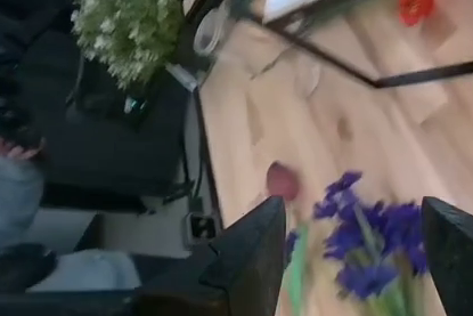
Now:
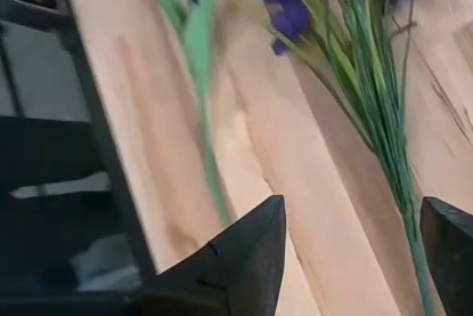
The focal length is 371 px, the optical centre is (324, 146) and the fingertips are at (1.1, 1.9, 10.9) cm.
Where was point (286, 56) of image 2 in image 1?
[349, 302]
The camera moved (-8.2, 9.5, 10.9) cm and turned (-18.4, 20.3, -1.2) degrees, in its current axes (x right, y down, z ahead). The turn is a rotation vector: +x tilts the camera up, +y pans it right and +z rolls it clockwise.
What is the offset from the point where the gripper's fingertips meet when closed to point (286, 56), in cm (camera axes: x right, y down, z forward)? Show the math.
In image 1: (349, 302)
Lens distortion: small
Corrected for the turn = (349, 302) rotated by (18.4, -20.3, 1.2) degrees = (215, 176)
Shift in y = 176 - 56 = 120 px
Pixels from centre = 176 - 146 = 30 px
Depth = (focal length * move down - pixels from centre * move ahead) / shift = (371 * 9.5 - 30 * 10.9) / 120 = (3524.5 - 327) / 120 = 3197.5 / 120 = 26.6 cm
Right of the camera = (x - centre x) * depth / focal length = (286 - 324) * 26.6 / 371 = -2.7 cm
Down from the camera = (y - centre y) * depth / focal length = (56 - 146) * 26.6 / 371 = -6.5 cm
Offset = (right, down, depth) - fingertips = (-2.7, -6.5, 26.6) - (1.1, 1.9, 10.9) = (-3.8, -8.4, 15.7) cm
Is that point where the fingertips would close? no
